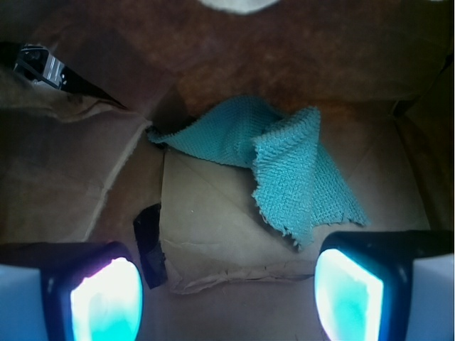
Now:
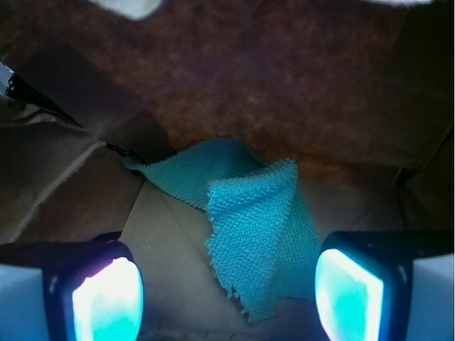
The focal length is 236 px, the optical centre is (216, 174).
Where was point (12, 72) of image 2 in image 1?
[62, 65]
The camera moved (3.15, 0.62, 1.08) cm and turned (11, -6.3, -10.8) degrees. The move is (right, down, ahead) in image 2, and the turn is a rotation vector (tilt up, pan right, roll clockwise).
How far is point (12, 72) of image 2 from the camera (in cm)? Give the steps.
In image 1: (62, 65)
Lens distortion: too large to triangulate
Depth by eye ≈ 6.8 cm
